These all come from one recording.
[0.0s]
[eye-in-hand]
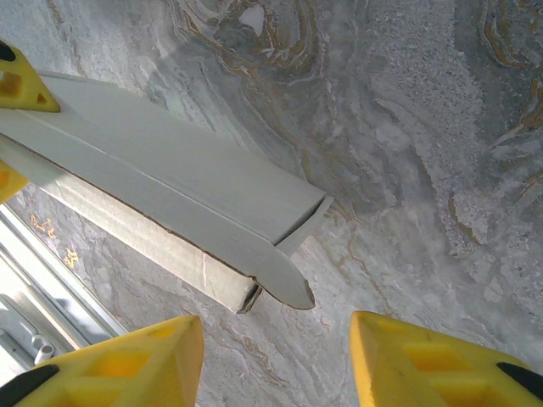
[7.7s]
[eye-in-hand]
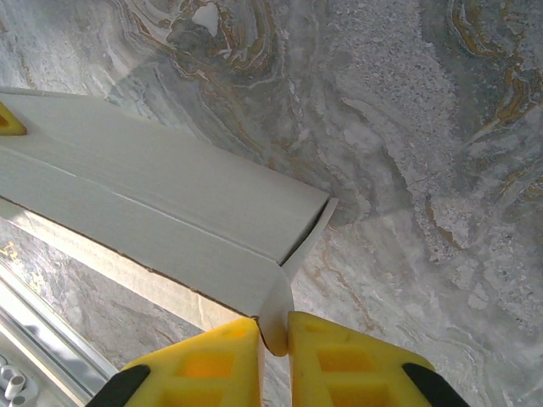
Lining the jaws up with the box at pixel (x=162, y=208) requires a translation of 0.039 m left and 0.022 m up.
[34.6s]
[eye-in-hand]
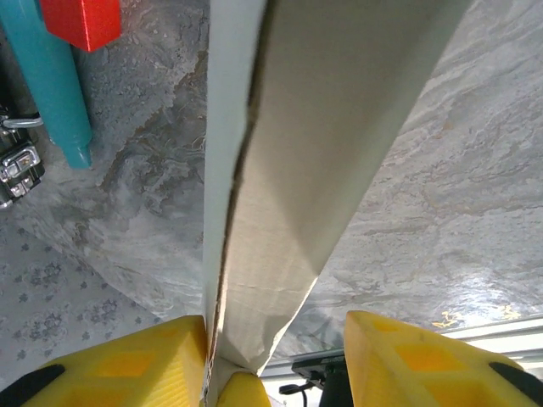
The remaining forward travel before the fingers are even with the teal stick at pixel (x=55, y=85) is 0.174 m.
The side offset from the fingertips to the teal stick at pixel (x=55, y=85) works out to 0.152 m left.
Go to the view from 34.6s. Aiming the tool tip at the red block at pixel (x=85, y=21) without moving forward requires 0.103 m left and 0.086 m up.
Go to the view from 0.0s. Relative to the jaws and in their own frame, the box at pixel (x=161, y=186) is 0.045 m left, 0.022 m up and 0.053 m forward.
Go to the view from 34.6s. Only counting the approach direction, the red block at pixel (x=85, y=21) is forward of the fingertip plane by 0.136 m.
